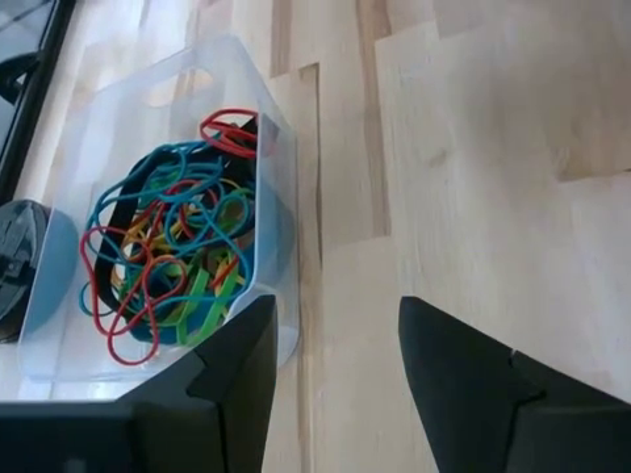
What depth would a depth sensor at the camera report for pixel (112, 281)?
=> 26.6 centimeters
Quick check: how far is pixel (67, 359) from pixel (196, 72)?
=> 26.7 centimeters
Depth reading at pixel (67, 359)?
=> 31.9 centimeters
